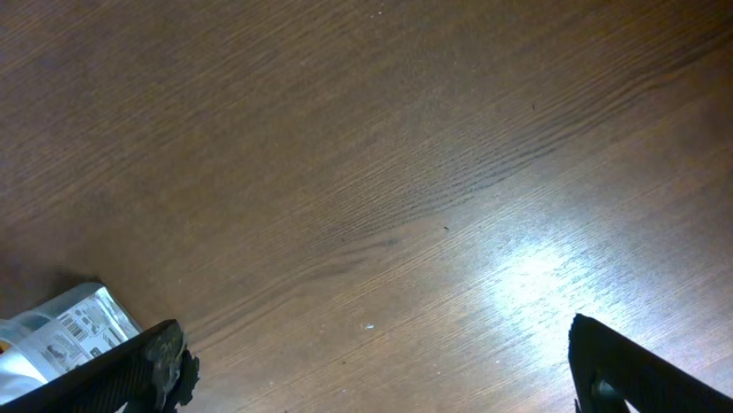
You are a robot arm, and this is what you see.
The forward distance from the fingertips along the gripper's axis to the white bottle is 12.1 cm.
To grasp the white bottle, the jaws have to slide left.
